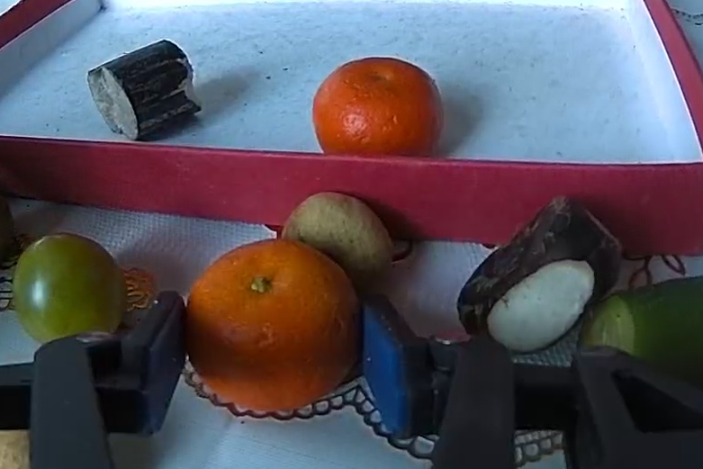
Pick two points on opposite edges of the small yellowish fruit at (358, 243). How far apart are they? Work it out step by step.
True span ≈ 2.9 cm
Edge pixels: (301, 204), (390, 266)
Apparent span = √((390 − 301)² + (266 − 204)²) = 108 px
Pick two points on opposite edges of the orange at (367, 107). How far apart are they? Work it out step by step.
True span ≈ 4.2 cm
Edge pixels: (312, 107), (441, 107)
Apparent span = 441 − 312 = 129 px
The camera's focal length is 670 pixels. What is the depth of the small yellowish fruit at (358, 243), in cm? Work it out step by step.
Depth = focal length × true span ÷ apparent span = 670 × 2.9 ÷ 108 = 18.0 cm
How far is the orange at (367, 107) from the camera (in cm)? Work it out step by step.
Depth = focal length × true span ÷ apparent span = 670 × 4.2 ÷ 129 = 21.8 cm
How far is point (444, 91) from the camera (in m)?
0.264
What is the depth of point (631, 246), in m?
0.171
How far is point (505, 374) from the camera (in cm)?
8.2
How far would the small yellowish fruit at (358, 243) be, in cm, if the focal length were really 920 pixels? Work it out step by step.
Depth = focal length × true span ÷ apparent span = 920 × 2.9 ÷ 108 = 24.7 cm
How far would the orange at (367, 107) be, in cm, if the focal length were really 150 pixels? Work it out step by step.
Depth = focal length × true span ÷ apparent span = 150 × 4.2 ÷ 129 = 4.9 cm
